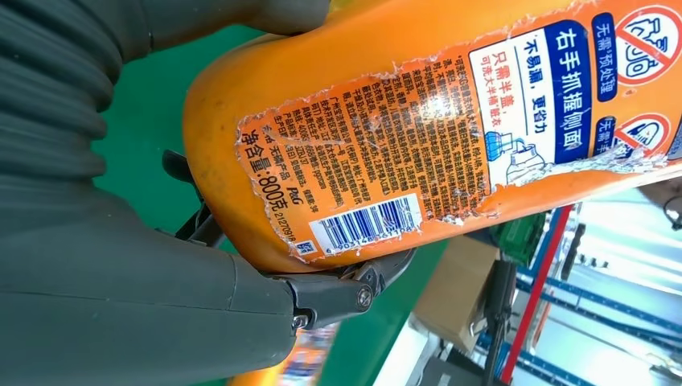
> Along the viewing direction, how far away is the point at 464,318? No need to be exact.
The distance from the camera to the point at 464,318 is 70 centimetres.
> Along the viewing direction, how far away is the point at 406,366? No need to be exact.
The distance from the camera to the point at 406,366 is 73 centimetres.
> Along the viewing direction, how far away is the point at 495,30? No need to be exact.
The distance from the camera to the point at 495,30 is 10 centimetres.
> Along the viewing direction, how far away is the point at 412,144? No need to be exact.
The distance from the camera to the point at 412,144 is 11 centimetres.
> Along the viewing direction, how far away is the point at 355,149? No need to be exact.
The distance from the camera to the point at 355,149 is 11 centimetres.
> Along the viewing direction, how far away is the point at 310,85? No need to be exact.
The distance from the camera to the point at 310,85 is 11 centimetres.
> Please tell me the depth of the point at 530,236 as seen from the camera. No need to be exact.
The range from the camera to the point at 530,236 is 238 centimetres.
